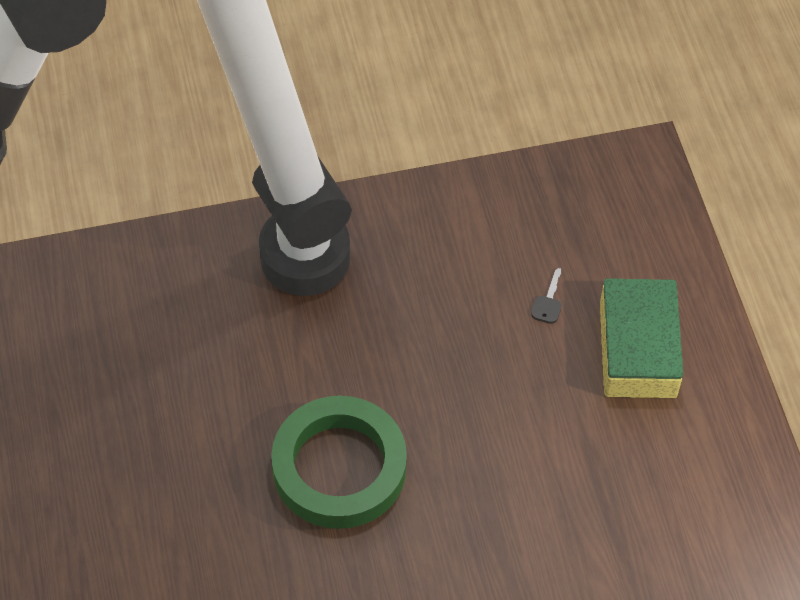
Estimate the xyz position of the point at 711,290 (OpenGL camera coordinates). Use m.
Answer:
(0.277, 0.008, -1.697)

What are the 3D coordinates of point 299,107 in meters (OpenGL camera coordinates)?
(-0.079, 0.151, -1.502)

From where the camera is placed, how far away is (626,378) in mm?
1611

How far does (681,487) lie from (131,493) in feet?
1.501

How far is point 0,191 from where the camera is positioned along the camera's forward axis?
8.477 feet

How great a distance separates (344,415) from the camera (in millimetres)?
1601

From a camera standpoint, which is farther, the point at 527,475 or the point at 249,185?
the point at 249,185

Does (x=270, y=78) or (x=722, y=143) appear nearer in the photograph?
(x=270, y=78)

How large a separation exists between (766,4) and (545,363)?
4.209 feet

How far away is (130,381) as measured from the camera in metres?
1.642

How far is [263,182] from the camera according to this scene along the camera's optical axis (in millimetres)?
1613

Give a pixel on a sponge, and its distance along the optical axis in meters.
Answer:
[641,338], 1.623 meters

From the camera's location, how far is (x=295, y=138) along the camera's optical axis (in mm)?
1512

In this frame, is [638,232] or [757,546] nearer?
[757,546]

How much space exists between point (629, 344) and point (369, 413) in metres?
0.228

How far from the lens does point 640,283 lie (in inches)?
65.07

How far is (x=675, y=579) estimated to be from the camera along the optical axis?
1550mm

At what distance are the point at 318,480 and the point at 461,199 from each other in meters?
0.312
